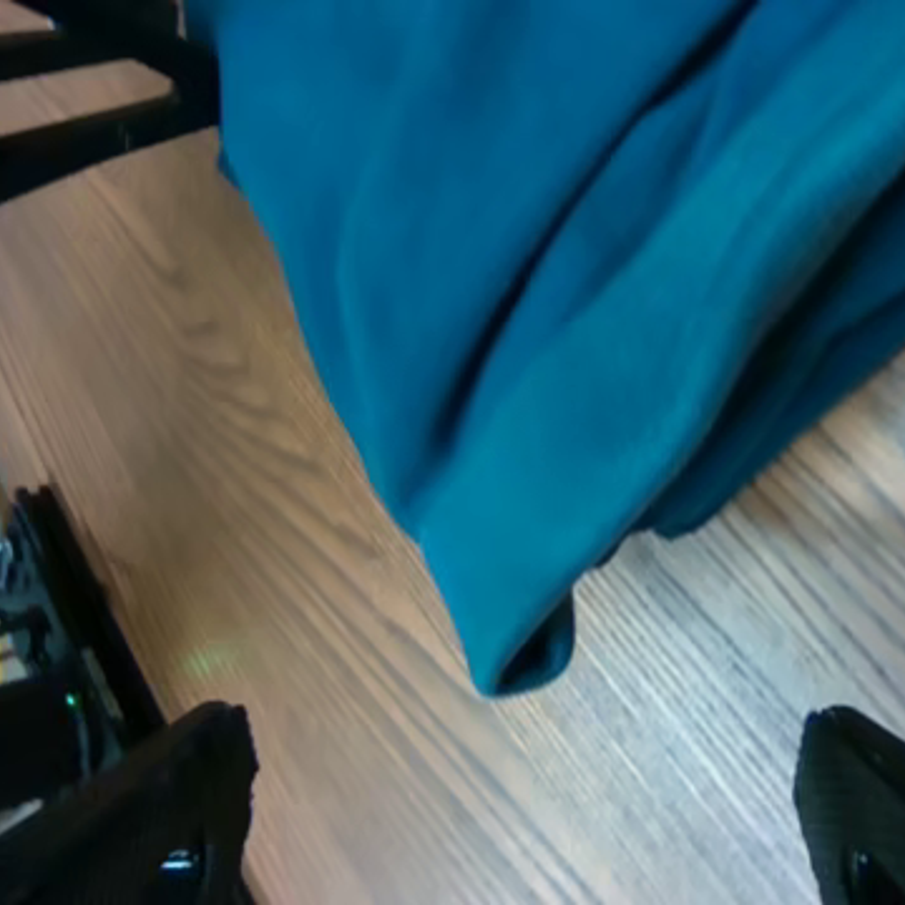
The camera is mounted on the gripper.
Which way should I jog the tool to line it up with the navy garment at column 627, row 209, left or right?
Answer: right
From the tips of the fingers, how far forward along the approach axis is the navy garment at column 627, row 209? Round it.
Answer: 9 cm from the fingertips.
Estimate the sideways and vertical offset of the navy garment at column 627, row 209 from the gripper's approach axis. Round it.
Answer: It's 2 cm right and 5 cm up.
